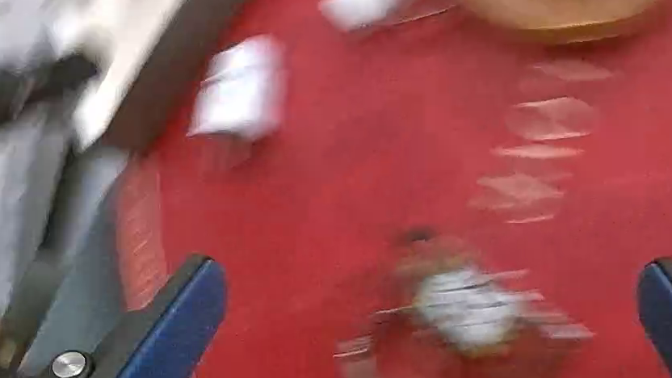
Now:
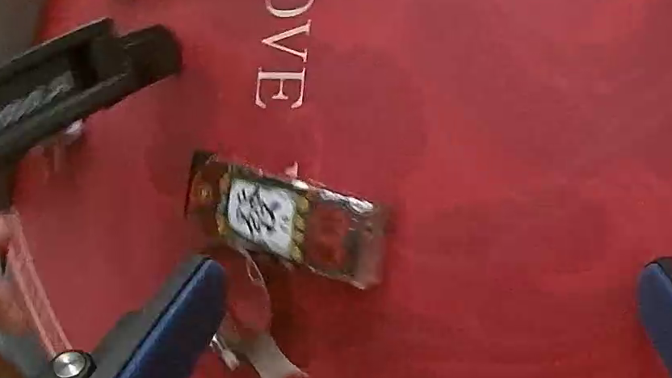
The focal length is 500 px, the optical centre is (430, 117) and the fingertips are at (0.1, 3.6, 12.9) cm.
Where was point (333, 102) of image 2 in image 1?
[557, 233]
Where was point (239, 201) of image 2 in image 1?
[435, 286]
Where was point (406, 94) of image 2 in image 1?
[625, 251]
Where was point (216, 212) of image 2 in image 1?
[408, 287]
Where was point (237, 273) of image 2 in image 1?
[406, 344]
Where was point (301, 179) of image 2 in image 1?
[505, 288]
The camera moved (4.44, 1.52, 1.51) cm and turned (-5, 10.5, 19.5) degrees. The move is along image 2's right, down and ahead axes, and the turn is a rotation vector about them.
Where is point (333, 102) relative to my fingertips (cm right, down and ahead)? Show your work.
Match in image 1: (557, 233)
Lens distortion: small
With the camera's turn undone = (557, 233) rotated by (5, -10.5, -19.5) degrees = (486, 154)
Disparity in x = 486 - 333 = 153 px
Pixels from centre = 486 - 430 = 56 px
Depth = (focal length × move right - pixels from centre × move ahead) / disparity = (500 × 4.44 - 56 × 1.51) / 153 = (2220 - 84.56) / 153 = 2135.44 / 153 = 14.0 cm
Right of the camera = (x - centre x) × depth / focal length = (333 - 430) × 14.0 / 500 = -2.7 cm
Down from the camera = (y - centre y) × depth / focal length = (102 - 117) × 14.0 / 500 = -0.4 cm
Offset = (right, down, depth) - fingertips = (-2.7, -0.4, 14.0) - (0.1, 3.6, 12.9) = (-2.8, -4.0, 1.1) cm
If I closed now, would that point be between the fingertips? no
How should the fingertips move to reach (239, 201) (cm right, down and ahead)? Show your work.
Match in image 1: (435, 286)
Lens distortion: too large to triangulate
Depth ≈ 13.4 cm
Right of the camera ≈ -5.5 cm
Down from the camera ≈ 2.4 cm
Offset = (right, down, depth) - fingertips = (-5.5, 2.4, 13.4) - (0.1, 3.6, 12.9) = (-5.6, -1.2, 0.5) cm
If I closed now, would that point be between the fingertips? no
